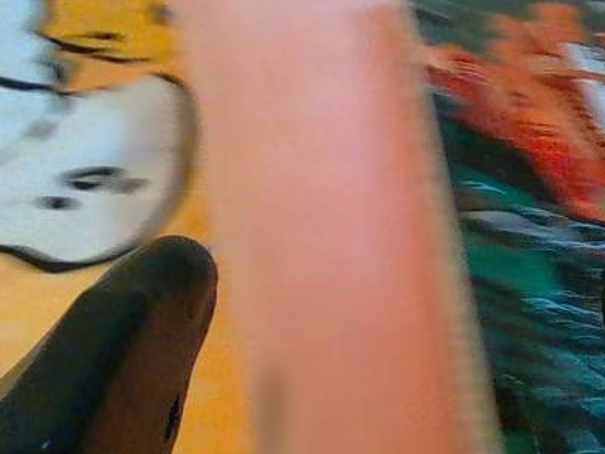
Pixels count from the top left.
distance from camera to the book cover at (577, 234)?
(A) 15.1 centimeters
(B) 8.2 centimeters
A
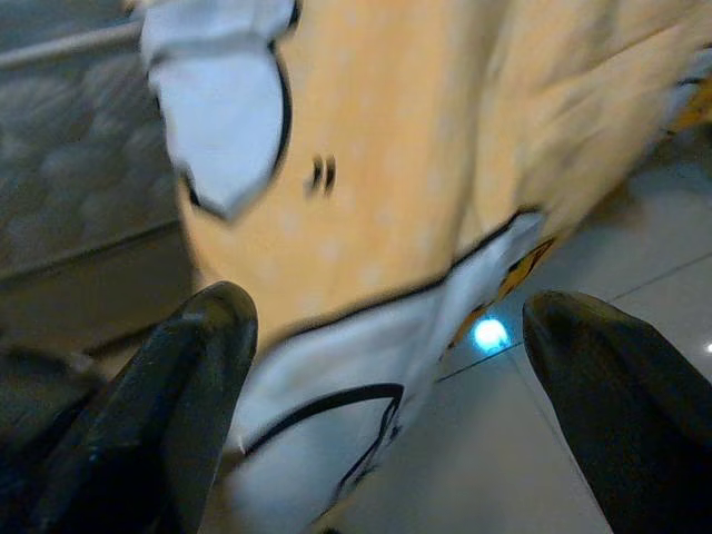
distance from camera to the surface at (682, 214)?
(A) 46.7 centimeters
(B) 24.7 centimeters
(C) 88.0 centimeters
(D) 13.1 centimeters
C
